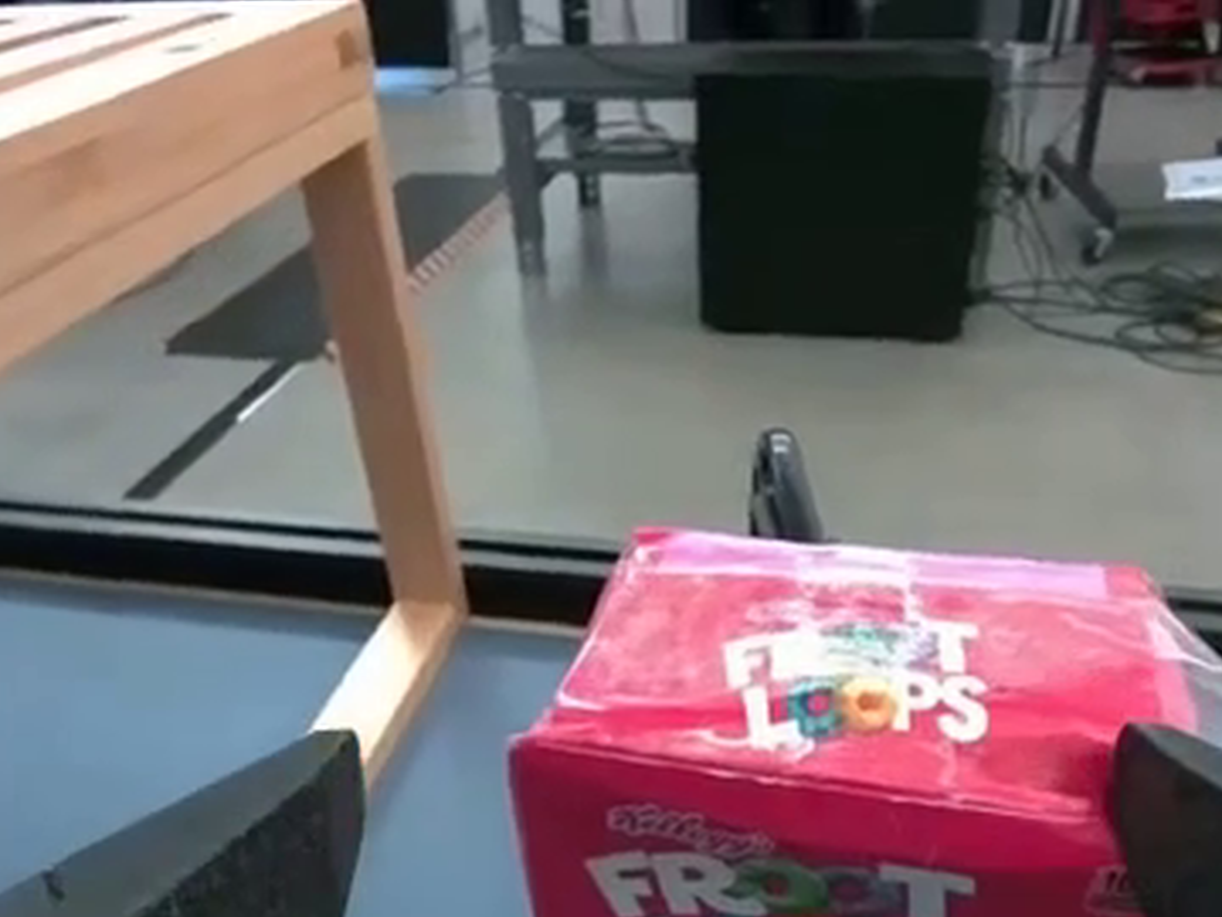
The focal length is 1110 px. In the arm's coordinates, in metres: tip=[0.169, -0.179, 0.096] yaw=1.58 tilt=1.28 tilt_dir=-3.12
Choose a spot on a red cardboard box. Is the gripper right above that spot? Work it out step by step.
Red cardboard box: at (853, 860)
Going straight down, the gripper lands at: (763, 826)
Gap right in the picture ≈ 0.009 m
Gap up in the picture ≈ -0.003 m
Picture right, in the arm's axes = (cos(yaw), sin(yaw)) = (cos(1.58), sin(1.58)) = (-0.009, 1.000)
Picture up, in the arm's axes = (-sin(yaw), cos(yaw)) = (-1.000, -0.009)
Move = gap right × picture right + gap up × picture up = 0.009 × (-0.009, 1.000) + (-0.003) × (-1.000, -0.009) = (0.003, 0.009) m
Goal = tip + move = (0.169, -0.179) + (0.003, 0.009) = (0.172, -0.170) m
Length of the move = √(0.003² + 0.009²) = 0.009 m
Lined up (within 0.02 m)? 0.009 < 0.02, so yes
